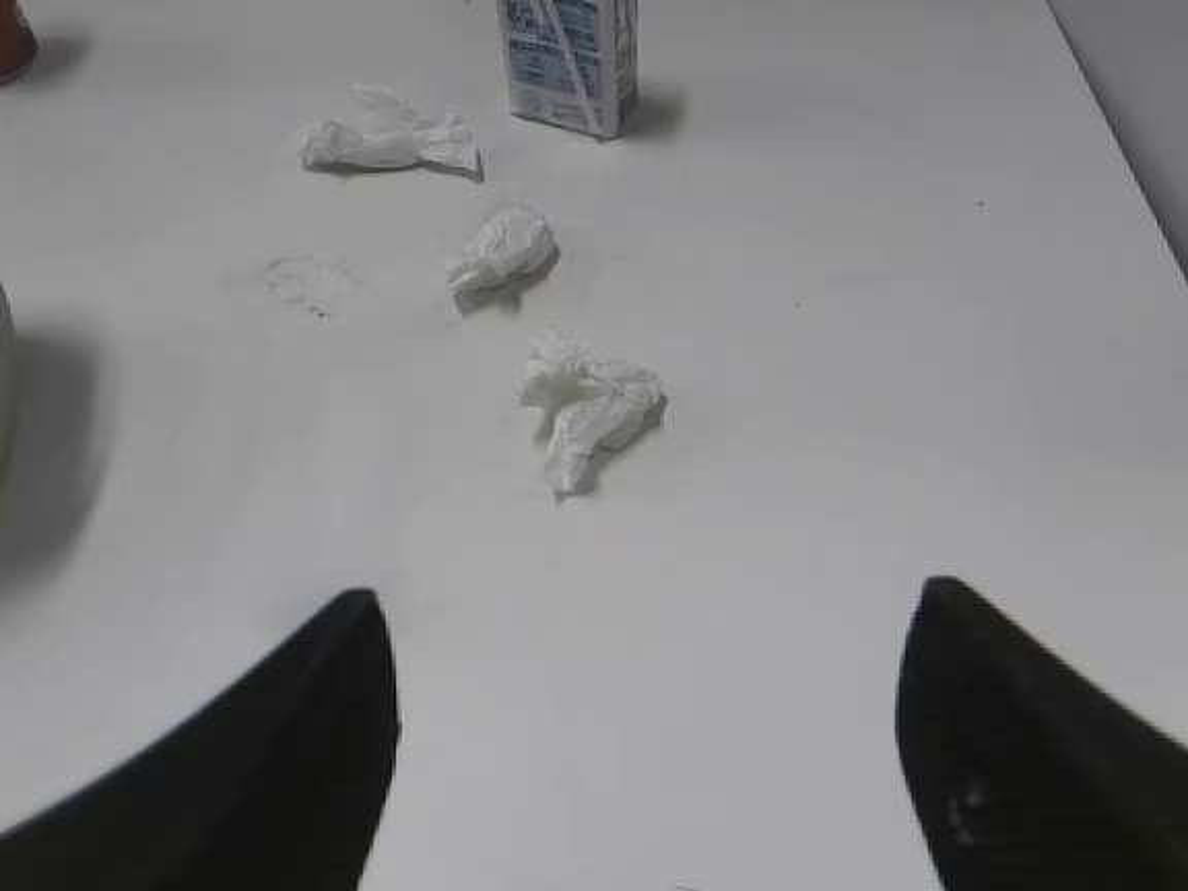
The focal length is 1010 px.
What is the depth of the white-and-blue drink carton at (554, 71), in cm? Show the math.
Actual size ≈ 6.7 cm
Opposite edges: (508, 71), (636, 71)
Size in the image = 636 − 508 = 128 px
Depth = focal length × actual size ÷ size in the image = 1010 × 6.7 ÷ 128 = 52.9 cm
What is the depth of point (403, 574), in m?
0.373
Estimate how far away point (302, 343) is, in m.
0.448
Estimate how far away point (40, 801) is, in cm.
31.8
